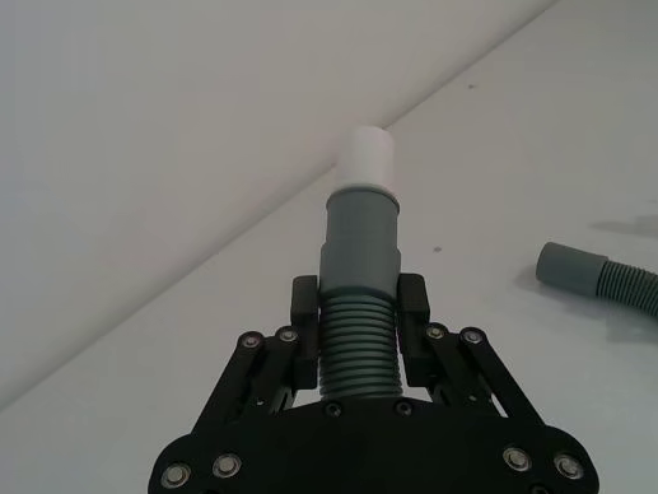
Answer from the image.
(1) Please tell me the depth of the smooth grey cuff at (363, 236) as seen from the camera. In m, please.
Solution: The smooth grey cuff at (363, 236) has a depth from the camera of 0.159m.
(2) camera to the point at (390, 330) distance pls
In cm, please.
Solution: The depth of the point at (390, 330) is 14.9cm.
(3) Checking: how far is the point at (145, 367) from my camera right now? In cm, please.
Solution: Along the camera's viewing axis, the point at (145, 367) is 31.6cm out.
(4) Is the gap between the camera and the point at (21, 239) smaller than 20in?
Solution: Yes
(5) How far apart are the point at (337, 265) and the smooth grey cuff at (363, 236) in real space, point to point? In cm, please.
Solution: The distance separating the point at (337, 265) and the smooth grey cuff at (363, 236) is roughly 1.3cm.
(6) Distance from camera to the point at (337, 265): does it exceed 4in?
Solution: Yes
